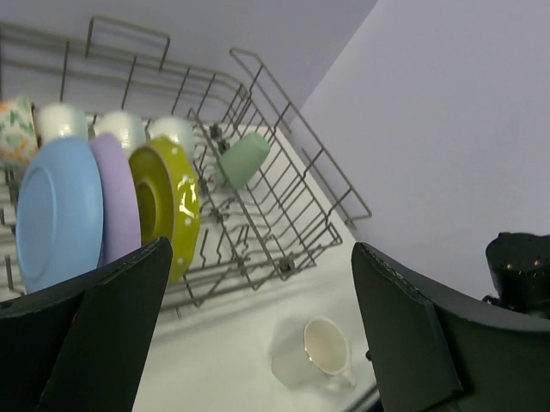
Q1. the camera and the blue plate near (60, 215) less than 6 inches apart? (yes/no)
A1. no

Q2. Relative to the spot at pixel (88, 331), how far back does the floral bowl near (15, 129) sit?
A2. 13.4 inches

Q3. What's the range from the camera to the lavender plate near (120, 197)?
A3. 12.8 inches

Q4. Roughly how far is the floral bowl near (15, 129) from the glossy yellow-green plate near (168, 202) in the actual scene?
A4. 8.9 inches

